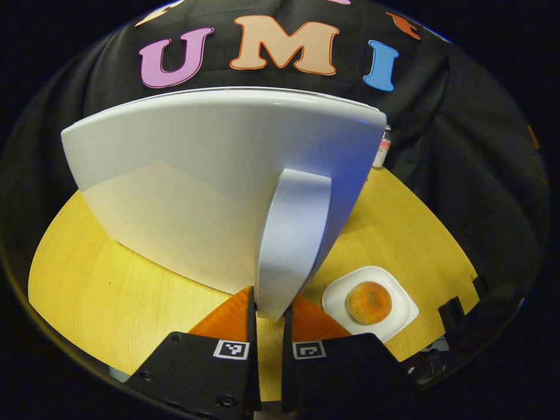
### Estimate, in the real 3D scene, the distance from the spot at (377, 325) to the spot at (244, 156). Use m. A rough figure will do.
0.30

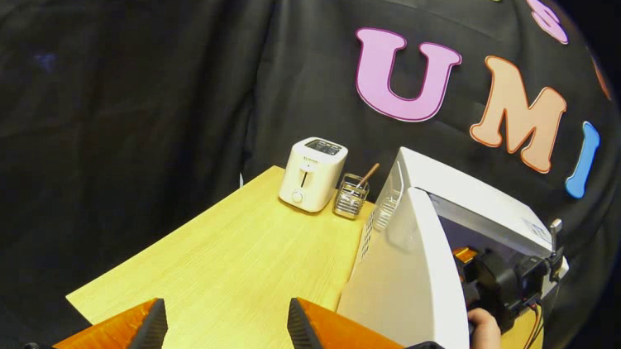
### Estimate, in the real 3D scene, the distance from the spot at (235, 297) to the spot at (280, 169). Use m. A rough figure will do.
0.65

